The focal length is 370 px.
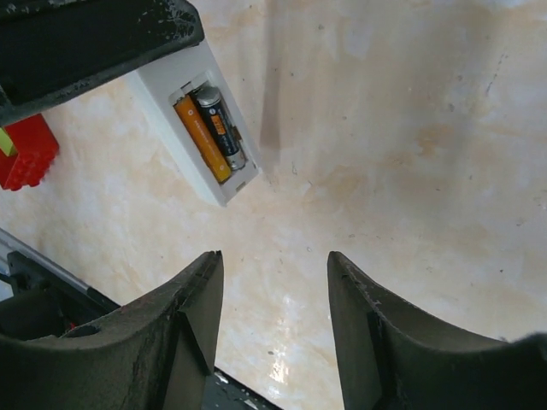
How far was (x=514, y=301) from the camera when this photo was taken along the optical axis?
15.9 cm

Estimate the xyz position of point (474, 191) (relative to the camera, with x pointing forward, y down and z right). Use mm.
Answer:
(156, -6, 86)

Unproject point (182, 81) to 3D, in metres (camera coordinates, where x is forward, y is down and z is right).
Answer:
(0.153, -0.051, -0.037)

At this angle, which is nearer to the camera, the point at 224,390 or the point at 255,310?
the point at 255,310

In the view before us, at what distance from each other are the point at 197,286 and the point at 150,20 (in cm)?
9.4

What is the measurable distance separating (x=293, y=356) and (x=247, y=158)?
139 mm

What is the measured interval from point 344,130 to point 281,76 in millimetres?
44

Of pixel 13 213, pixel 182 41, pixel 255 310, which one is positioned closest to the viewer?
pixel 182 41

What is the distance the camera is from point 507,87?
0.457 ft

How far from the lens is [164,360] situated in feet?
0.247

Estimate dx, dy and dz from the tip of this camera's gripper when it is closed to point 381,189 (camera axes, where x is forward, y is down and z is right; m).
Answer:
(0.030, -0.029, 0.053)

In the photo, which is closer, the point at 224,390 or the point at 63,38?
the point at 63,38

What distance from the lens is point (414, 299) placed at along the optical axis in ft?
0.606

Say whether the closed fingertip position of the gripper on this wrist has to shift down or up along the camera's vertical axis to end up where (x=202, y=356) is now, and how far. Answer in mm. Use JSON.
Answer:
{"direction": "down", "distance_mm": 23}

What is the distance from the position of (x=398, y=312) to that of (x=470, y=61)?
0.112 m

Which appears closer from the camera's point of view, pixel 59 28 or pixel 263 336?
pixel 59 28

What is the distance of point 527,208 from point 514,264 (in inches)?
0.99

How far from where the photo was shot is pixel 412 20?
15.1cm

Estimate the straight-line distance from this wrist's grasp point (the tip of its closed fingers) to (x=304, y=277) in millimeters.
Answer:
77

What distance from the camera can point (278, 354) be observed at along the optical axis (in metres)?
0.251

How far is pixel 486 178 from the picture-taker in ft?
0.498

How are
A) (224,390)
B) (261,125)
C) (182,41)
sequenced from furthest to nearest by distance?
(224,390)
(261,125)
(182,41)

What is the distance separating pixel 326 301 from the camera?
0.708ft

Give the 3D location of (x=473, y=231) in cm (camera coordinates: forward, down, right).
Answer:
(16.0, 1.2, 8.9)

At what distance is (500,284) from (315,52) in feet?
0.449

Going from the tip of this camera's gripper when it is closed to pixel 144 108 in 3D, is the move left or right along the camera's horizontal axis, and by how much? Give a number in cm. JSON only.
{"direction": "left", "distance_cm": 5.3}

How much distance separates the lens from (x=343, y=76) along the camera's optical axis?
17.4cm
